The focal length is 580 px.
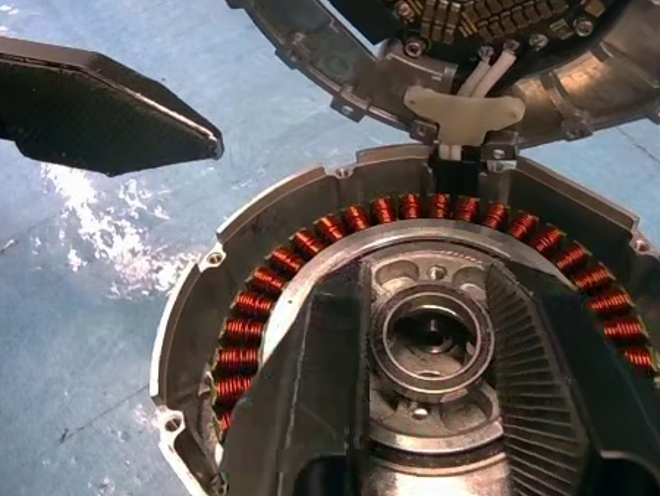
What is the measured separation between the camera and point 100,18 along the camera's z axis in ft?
0.86

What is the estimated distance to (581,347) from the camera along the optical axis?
0.07 meters

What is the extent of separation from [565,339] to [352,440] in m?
0.03

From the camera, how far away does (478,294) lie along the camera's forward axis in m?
0.11

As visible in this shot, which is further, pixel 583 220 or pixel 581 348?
pixel 583 220

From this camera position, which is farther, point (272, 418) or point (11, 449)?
point (11, 449)

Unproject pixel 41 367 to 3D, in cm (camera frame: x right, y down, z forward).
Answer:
(-7.3, 3.0, 15.3)

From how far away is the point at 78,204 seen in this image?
0.620ft

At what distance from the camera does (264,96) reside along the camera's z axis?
21.4 centimetres

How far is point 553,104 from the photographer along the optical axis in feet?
0.36

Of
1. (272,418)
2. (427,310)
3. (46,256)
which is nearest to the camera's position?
(272,418)

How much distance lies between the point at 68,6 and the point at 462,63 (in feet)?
0.77

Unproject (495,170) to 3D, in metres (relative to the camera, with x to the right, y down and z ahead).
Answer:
(0.036, -0.017, 0.123)

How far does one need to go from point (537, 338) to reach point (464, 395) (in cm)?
2.4

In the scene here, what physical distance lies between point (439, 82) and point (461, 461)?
70 mm

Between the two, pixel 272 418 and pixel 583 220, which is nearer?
pixel 272 418

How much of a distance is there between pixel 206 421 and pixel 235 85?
146 mm

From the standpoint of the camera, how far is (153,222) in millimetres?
181

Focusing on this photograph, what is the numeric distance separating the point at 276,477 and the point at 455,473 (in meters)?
0.04

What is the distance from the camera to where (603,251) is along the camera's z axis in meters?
0.11

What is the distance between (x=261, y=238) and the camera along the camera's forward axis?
0.12 metres

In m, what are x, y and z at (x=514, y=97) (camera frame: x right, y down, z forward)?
(0.036, -0.029, 0.110)

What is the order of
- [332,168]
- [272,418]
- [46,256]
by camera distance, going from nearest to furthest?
[272,418] < [332,168] < [46,256]
